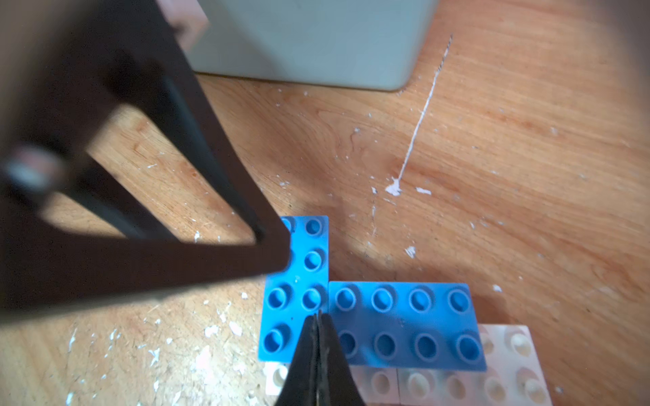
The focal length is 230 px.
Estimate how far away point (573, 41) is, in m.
0.212
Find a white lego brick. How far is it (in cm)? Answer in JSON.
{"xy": [443, 385], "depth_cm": 10.3}
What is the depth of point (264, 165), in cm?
19.1
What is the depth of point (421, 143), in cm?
18.4
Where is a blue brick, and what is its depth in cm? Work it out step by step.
Location: (296, 288)
Edges: (265, 285), (326, 292)
Apparent size = sqrt((326 - 265)^2 + (292 - 285)^2) = 61 px
True size: about 3.1 cm
Depth = focal length * true size / apparent size = 230 * 3.1 / 61 = 11.7 cm
